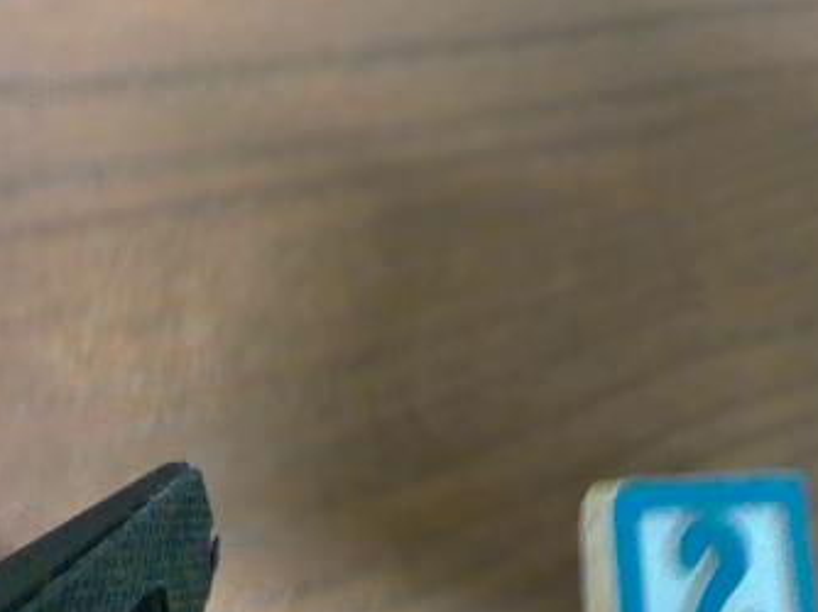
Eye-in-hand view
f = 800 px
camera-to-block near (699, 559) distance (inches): 4.5
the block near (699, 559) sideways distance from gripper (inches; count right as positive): +0.9
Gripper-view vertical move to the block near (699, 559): down
